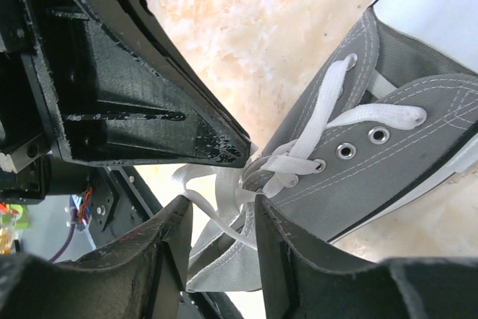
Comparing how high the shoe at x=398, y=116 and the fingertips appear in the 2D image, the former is higher.
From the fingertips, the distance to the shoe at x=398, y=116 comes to 9.0cm.
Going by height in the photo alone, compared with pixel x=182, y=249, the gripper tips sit higher.
